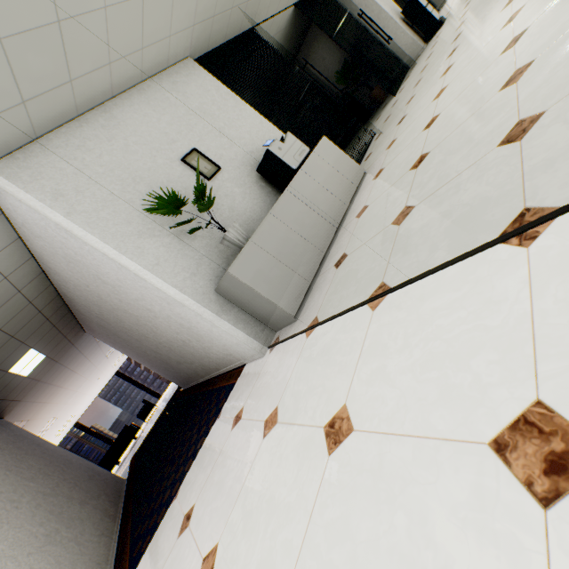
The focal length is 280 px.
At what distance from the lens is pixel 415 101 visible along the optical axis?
4.17m

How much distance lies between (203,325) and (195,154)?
2.10m

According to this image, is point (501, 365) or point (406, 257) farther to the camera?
point (406, 257)

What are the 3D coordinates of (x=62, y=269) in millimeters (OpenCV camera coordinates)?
(-2890, -191, 3707)

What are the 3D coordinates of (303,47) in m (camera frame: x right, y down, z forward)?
(0.60, -7.38, 8.87)

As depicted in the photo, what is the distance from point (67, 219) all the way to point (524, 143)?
132 inches

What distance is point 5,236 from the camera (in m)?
3.15

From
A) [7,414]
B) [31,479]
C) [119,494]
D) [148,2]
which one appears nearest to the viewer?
[148,2]

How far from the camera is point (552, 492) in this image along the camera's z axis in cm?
55

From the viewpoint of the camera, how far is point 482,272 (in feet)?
3.46

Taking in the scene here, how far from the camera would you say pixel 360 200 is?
342 cm

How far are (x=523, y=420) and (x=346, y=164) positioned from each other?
12.4 ft

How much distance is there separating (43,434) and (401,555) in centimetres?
1400

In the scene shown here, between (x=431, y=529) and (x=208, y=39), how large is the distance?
5.73m

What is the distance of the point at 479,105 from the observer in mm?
2027

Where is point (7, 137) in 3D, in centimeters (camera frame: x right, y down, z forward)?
(-242, -128, 248)

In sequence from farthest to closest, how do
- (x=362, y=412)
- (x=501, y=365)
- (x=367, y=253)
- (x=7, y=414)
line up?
1. (x=7, y=414)
2. (x=367, y=253)
3. (x=362, y=412)
4. (x=501, y=365)

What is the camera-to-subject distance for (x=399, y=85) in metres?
7.34

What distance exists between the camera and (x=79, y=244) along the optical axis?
272cm

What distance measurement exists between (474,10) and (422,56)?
2.55m

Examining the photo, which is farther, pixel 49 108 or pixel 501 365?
pixel 49 108

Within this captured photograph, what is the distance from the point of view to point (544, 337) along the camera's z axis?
736mm

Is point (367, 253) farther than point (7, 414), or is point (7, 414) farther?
point (7, 414)
